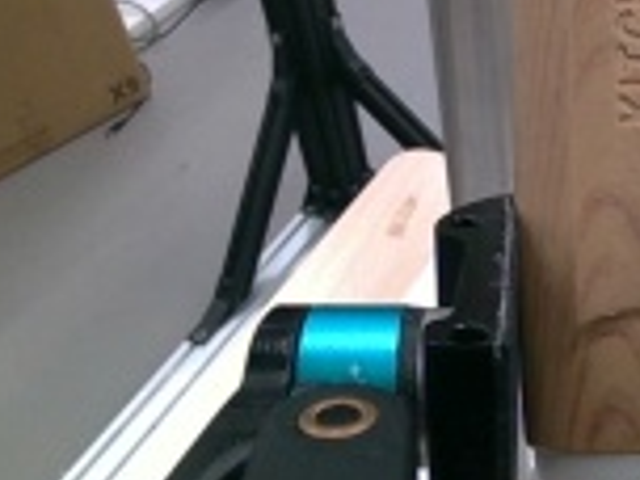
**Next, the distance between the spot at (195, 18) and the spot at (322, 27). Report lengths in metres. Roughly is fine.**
0.93

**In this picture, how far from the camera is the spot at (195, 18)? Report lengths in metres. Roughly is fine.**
2.21

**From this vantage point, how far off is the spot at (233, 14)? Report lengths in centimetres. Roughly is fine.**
221

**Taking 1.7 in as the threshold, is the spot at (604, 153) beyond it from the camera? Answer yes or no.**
Yes

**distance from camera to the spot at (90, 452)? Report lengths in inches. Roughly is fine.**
52

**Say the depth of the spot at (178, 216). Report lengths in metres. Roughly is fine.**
1.67

